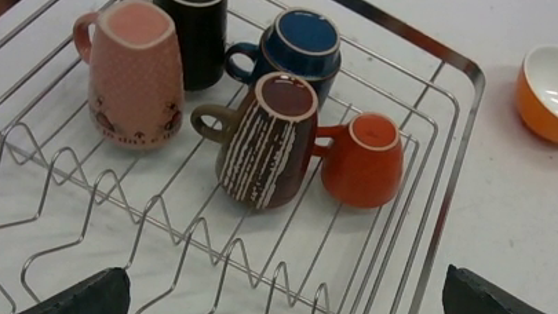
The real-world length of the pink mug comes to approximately 10 cm.
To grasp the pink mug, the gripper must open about 6 cm.
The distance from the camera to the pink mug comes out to 33 cm.
